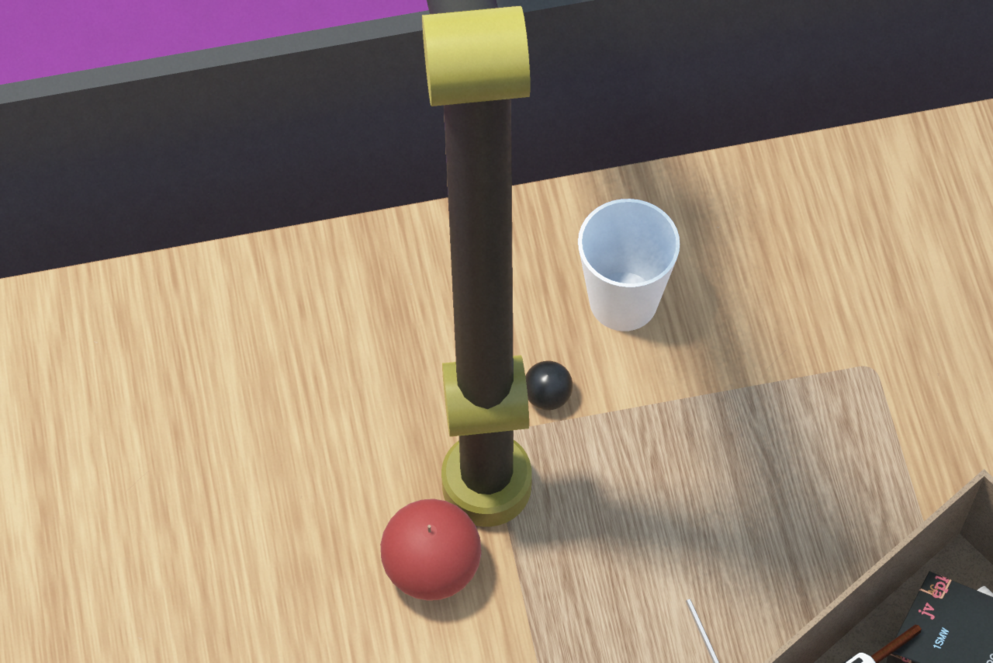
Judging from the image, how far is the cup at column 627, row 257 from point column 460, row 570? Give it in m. 0.3 meters
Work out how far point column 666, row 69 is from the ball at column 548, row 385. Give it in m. 0.4 meters
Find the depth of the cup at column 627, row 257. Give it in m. 2.1 meters
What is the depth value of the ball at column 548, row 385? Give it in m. 2.0 meters
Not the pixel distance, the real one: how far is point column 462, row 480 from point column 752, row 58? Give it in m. 0.5 meters
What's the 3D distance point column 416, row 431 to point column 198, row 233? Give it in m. 0.4 meters
